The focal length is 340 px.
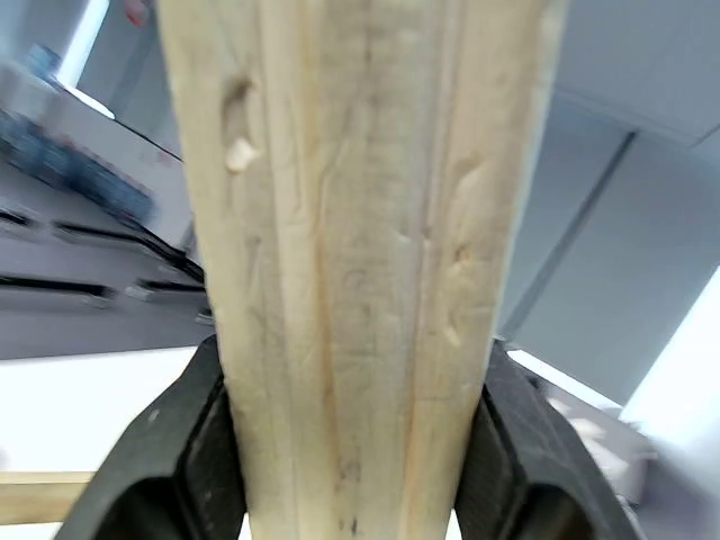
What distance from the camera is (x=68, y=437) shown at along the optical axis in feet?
1.20

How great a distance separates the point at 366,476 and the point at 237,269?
0.04 m

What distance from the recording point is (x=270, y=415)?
0.198 ft

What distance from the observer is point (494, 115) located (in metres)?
0.04

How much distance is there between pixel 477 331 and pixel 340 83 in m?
0.04

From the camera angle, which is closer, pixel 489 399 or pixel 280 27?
pixel 280 27

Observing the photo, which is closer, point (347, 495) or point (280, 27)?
point (280, 27)

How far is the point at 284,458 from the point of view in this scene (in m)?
0.06

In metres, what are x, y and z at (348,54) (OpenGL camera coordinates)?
(-0.001, 0.028, -0.040)

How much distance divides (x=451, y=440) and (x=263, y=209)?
0.05 metres

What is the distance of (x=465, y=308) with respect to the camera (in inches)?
2.12

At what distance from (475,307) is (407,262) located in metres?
0.01

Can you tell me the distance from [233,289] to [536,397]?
0.06 metres

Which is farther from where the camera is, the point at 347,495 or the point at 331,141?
the point at 347,495

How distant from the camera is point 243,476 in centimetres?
6.8

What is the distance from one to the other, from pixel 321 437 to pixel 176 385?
2.9cm

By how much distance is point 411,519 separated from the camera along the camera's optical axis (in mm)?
70

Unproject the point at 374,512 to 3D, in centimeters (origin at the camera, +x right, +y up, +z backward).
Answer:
(0.3, -4.3, -6.8)

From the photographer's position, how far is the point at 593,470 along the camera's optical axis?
0.05 metres

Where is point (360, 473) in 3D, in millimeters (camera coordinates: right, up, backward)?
(0, -33, -64)

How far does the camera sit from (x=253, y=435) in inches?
2.47
